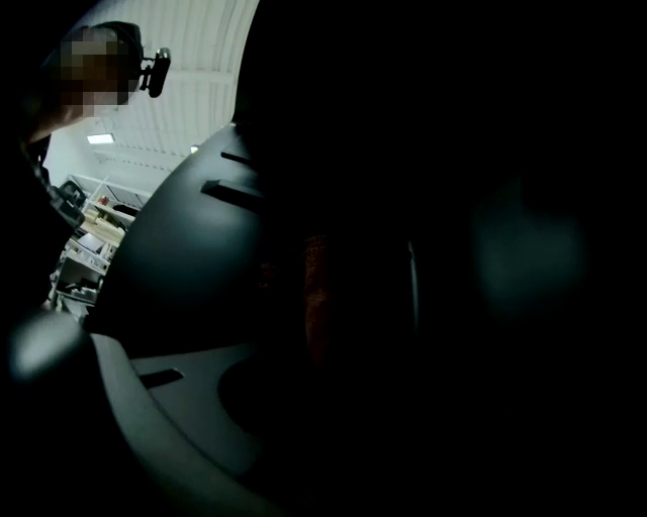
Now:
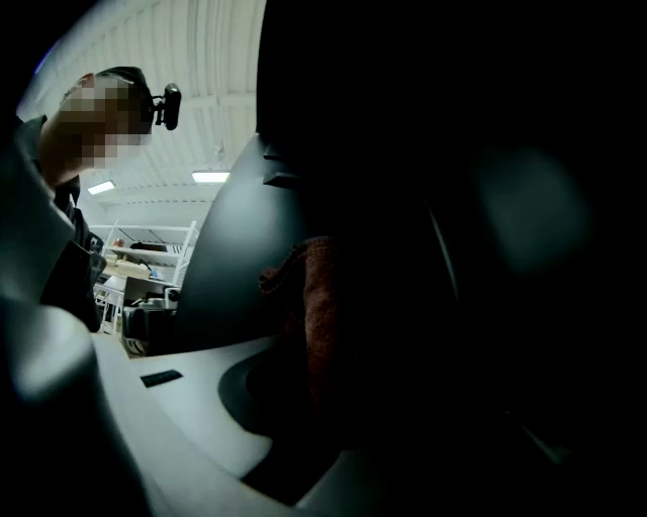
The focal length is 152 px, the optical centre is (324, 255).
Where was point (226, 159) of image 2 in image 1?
hidden
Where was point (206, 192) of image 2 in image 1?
hidden
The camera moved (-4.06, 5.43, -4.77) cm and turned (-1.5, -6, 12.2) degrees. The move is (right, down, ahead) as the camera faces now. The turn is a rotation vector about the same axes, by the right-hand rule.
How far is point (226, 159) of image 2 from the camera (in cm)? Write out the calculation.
In image 1: hidden, so can't triangulate
Estimated depth ≈ 189.6 cm
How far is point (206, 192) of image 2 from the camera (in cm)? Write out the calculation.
In image 1: hidden, so can't triangulate
Estimated depth ≈ 237.8 cm
